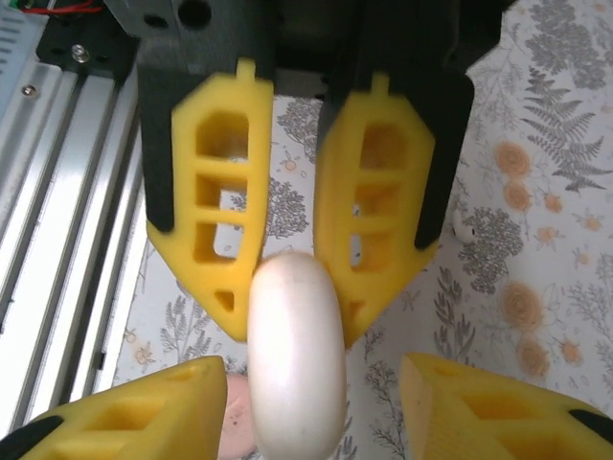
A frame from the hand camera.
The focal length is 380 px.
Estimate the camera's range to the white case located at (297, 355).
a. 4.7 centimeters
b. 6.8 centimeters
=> b. 6.8 centimeters
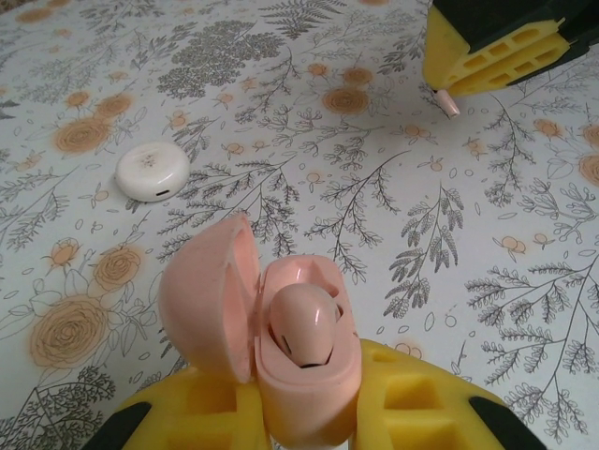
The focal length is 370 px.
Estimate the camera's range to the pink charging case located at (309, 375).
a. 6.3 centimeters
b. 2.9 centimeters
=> a. 6.3 centimeters
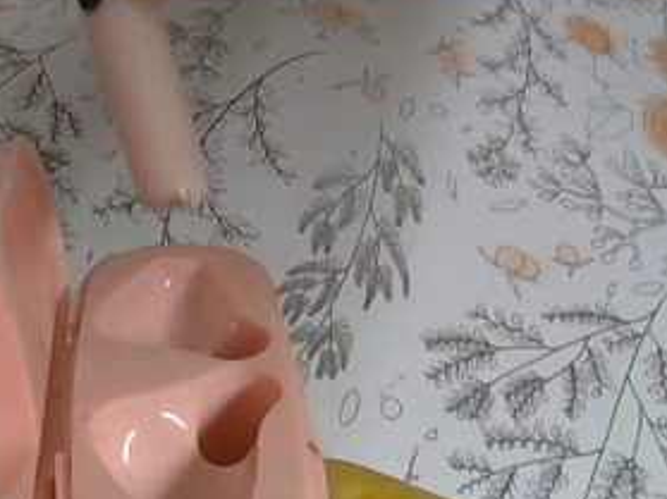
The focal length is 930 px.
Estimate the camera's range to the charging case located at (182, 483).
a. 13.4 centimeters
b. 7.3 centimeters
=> b. 7.3 centimeters
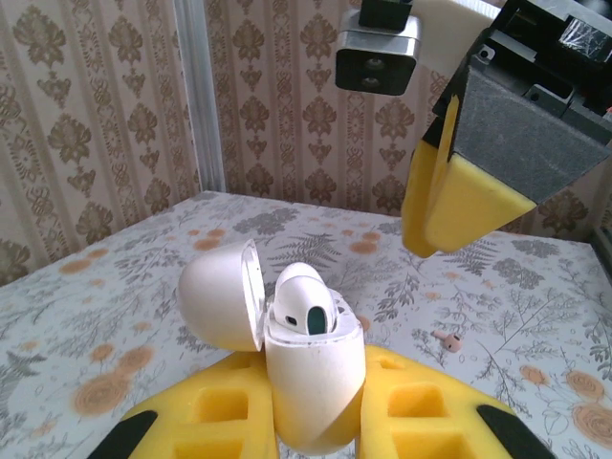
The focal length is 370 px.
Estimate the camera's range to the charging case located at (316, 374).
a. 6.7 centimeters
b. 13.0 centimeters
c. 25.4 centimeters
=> a. 6.7 centimeters
